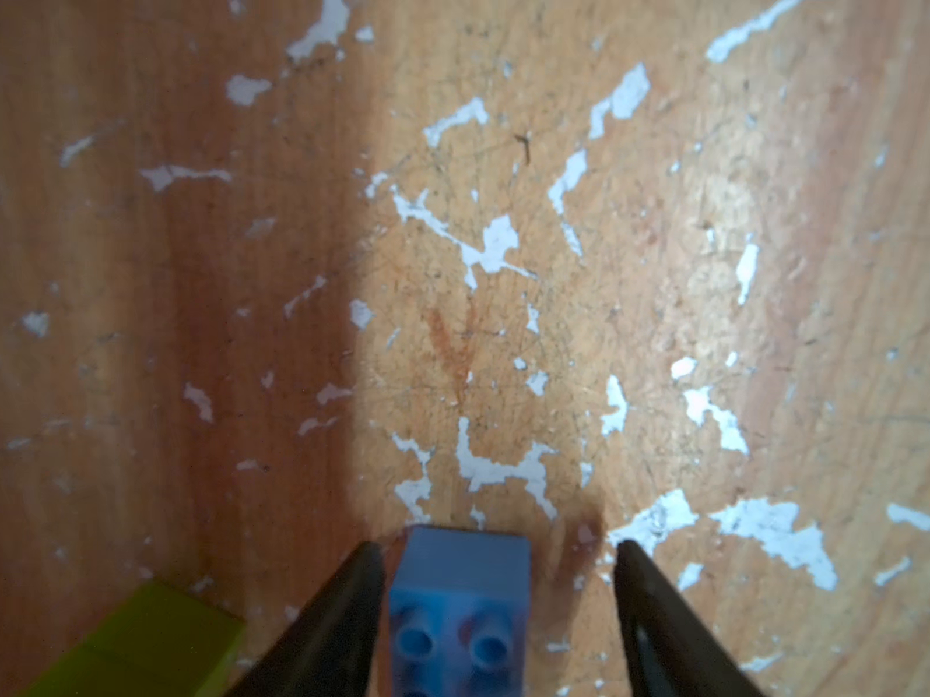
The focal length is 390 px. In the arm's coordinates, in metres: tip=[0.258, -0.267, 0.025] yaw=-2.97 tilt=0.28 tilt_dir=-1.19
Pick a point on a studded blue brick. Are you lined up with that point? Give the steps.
Studded blue brick: at (459, 595)
Going straight down, the gripper lands at: (495, 560)
Offset right in the picture ≈ -0.007 m
Offset up in the picture ≈ -0.002 m
Picture right, in the arm's axes = (cos(yaw), sin(yaw)) = (cos(-2.97), sin(-2.97)) = (-0.985, -0.171)
Picture up, in the arm's axes = (-sin(yaw), cos(yaw)) = (0.171, -0.985)
Move = offset right · picture right + offset up · picture up = -0.007 · (-0.985, -0.171) + (-0.002) · (0.171, -0.985) = (0.007, 0.003) m
Target = tip + move = (0.258, -0.267) + (0.007, 0.003) = (0.265, -0.264) m
Length of the move = √(0.007² + 0.003²) = 0.008 m
Lined up (within 0.02 m)? 0.008 < 0.02, so yes
